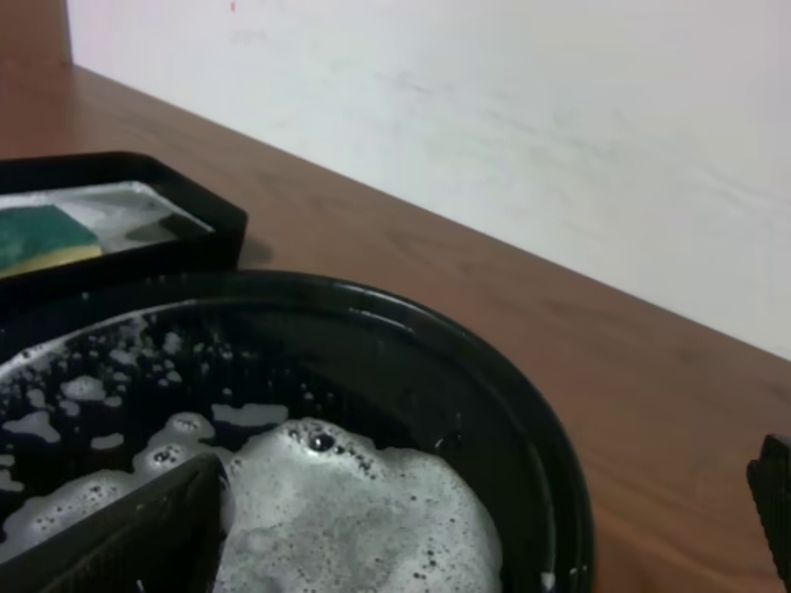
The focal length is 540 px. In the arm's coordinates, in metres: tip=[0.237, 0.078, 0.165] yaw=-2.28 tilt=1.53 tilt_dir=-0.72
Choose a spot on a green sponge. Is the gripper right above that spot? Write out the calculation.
Green sponge: pixel (17, 239)
Spot straight below the gripper: below the image
Gap right in the image ≈ -0.293 m
Gap up in the image ≈ 0.271 m
Image right, in the arm's axes = (cos(yaw), sin(yaw)) = (cos(-2.28), sin(-2.28)) = (-0.651, -0.759)
Image up, in the arm's axes = (-sin(yaw), cos(yaw)) = (0.759, -0.651)
Move = gap right * image right + gap up * image up = -0.293 * (-0.651, -0.759) + 0.271 * (0.759, -0.651) = (0.396, 0.046) m
New position = tip + move = (0.237, 0.078) + (0.396, 0.046) = (0.633, 0.124) m
Distance to move = sqrt(0.396^2 + 0.046^2) = 0.399 m
Lined up (within 0.02 m)? 0.399 >= 0.02, so no
